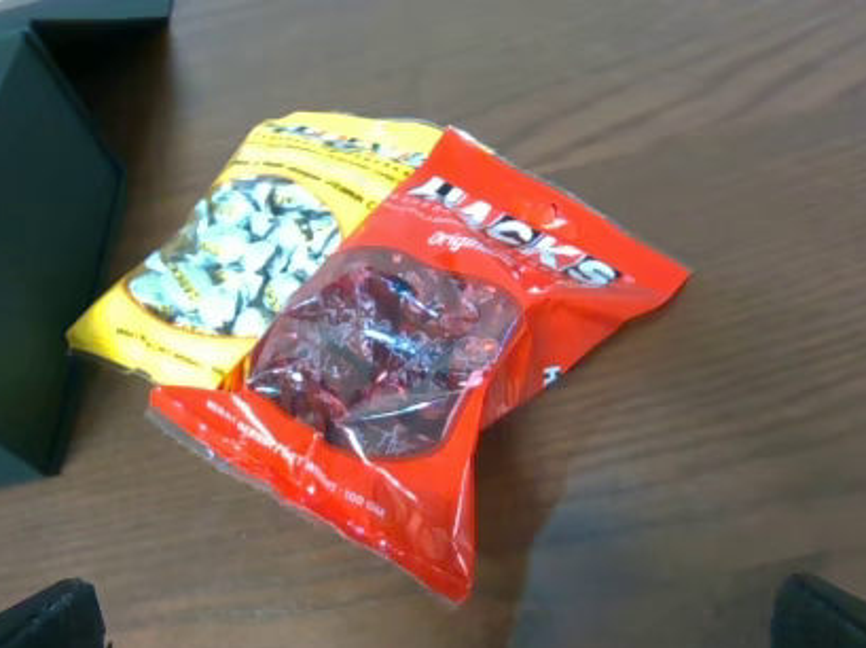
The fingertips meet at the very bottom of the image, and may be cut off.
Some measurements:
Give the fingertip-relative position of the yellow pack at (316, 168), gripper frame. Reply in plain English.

From the current fingertip position, the yellow pack is reached by moving 1.9 inches to the left, 1.3 inches up and 8.8 inches forward.

